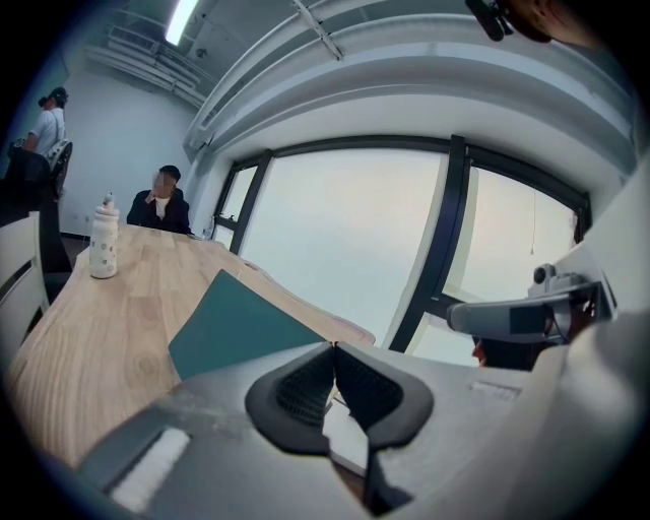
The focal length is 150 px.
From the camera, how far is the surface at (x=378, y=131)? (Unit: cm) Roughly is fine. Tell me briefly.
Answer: The z-distance from the camera to the surface at (x=378, y=131) is 76 cm.
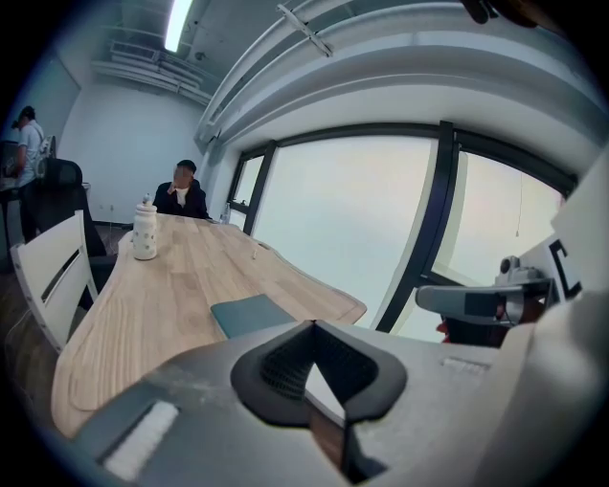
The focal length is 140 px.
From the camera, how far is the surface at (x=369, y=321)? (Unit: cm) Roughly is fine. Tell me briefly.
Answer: The z-distance from the camera to the surface at (x=369, y=321) is 77 cm.
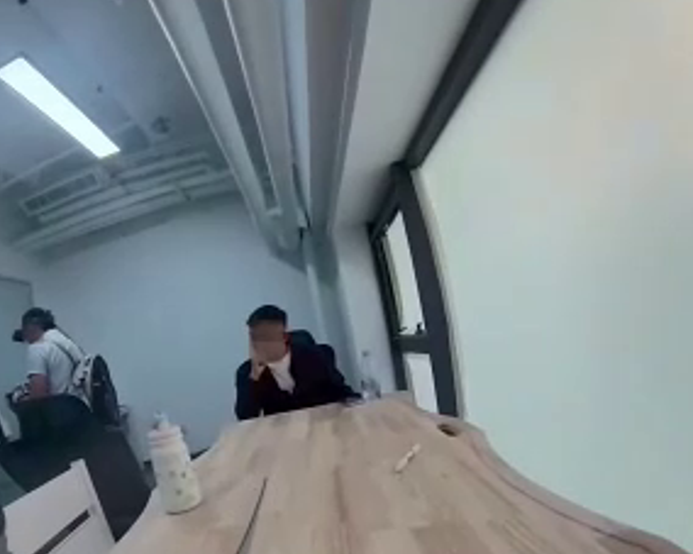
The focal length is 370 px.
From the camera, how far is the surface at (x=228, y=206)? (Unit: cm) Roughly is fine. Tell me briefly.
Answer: The z-distance from the camera to the surface at (x=228, y=206) is 360 cm.
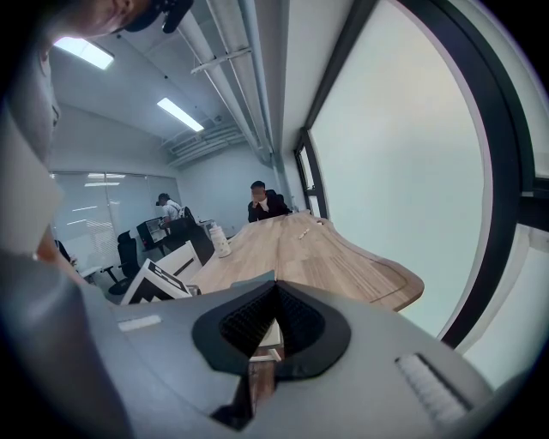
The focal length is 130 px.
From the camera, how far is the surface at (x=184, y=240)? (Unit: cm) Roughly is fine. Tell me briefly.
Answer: The z-distance from the camera to the surface at (x=184, y=240) is 109 cm.
